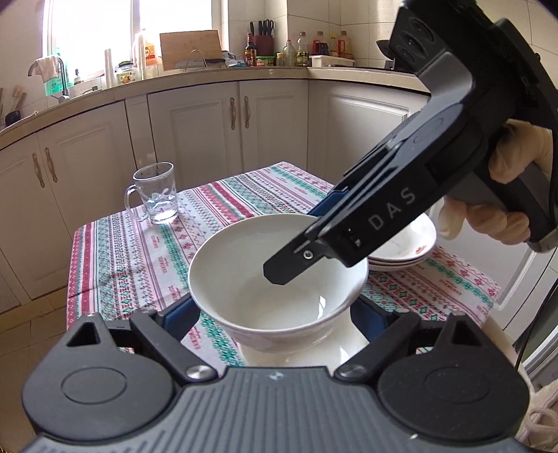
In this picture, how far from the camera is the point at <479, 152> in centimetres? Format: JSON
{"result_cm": 6.8}

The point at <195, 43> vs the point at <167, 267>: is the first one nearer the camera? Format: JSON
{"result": false}

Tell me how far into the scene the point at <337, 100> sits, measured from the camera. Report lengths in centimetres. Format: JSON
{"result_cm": 101.3}

